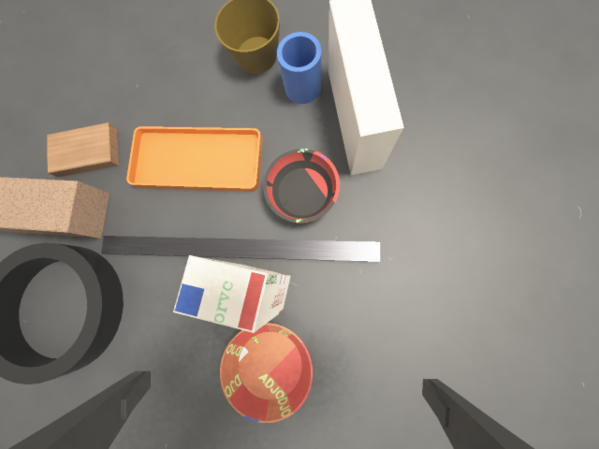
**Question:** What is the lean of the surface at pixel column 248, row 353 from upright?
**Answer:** 90°

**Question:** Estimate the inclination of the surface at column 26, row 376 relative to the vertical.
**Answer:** 90°

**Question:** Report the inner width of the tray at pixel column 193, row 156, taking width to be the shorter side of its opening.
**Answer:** 0.047 metres

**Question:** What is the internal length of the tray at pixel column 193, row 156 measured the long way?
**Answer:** 0.103 metres

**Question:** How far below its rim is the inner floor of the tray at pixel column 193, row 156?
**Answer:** 0.008 metres

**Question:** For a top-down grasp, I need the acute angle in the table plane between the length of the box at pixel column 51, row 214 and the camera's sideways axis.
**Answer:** 4°

